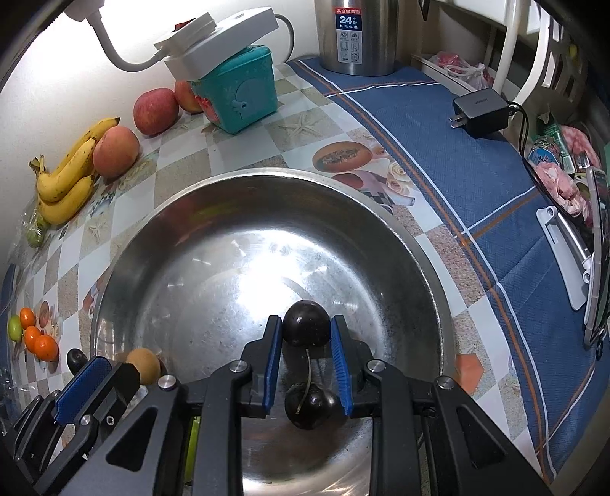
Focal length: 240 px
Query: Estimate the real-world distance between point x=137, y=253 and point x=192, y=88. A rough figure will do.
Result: I get 184 millimeters.
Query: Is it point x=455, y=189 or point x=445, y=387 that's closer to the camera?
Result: It looks like point x=445, y=387 is nearer.
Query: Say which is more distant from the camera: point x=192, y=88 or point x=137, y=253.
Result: Point x=192, y=88 is more distant.
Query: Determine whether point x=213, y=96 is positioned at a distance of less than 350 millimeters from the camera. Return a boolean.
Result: True
